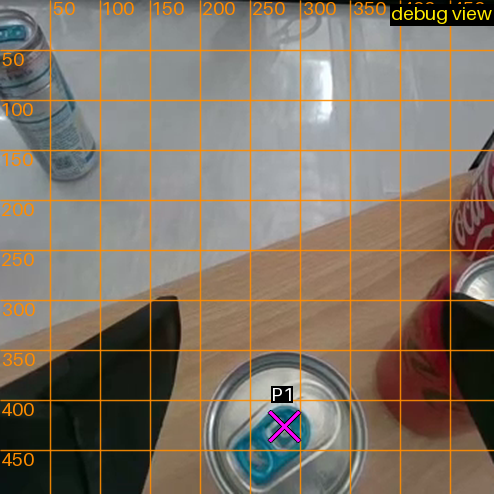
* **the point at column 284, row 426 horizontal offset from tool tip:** 0.005 metres left
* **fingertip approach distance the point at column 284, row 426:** 0.017 metres
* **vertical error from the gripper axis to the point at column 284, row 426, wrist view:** 0.048 metres down
